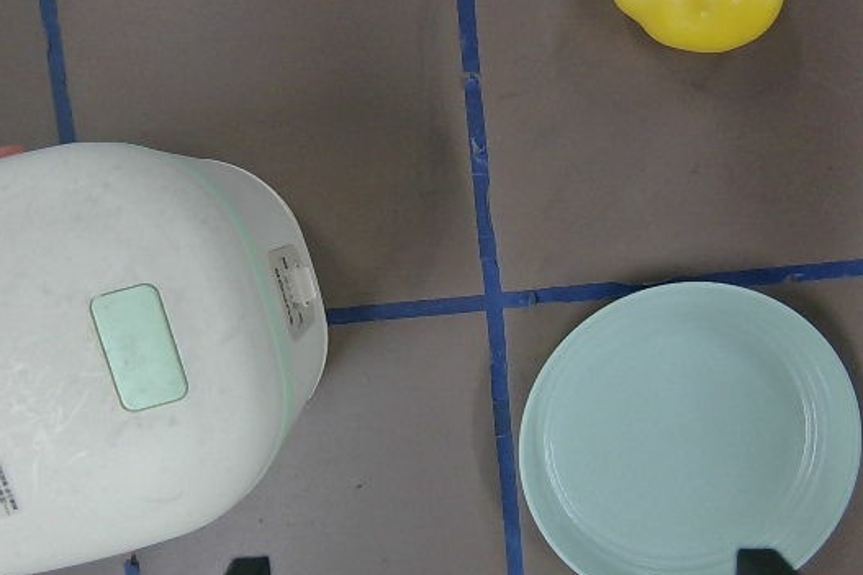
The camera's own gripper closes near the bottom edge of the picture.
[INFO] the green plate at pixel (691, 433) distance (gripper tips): 33.4 centimetres
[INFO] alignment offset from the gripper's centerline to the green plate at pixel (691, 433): 13.9 centimetres right and 5.5 centimetres down
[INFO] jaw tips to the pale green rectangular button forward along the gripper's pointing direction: 12.3 centimetres
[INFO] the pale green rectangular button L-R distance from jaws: 12.7 centimetres left
